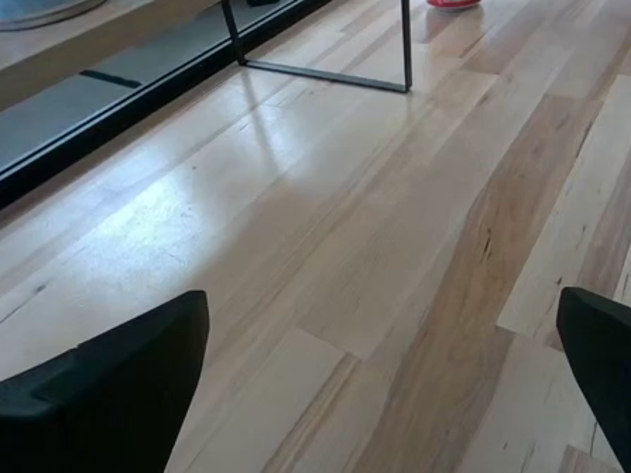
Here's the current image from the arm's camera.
quick check: the can near <17, 2> left or right of the tool tip
Left.

How far is the can near <17, 2> beyond where the jaws currently end, along the gripper axis? Roughly is fine.
4 inches.

Up or down relative to the camera picture to get the arm pointing at the can near <17, 2>?
Up.

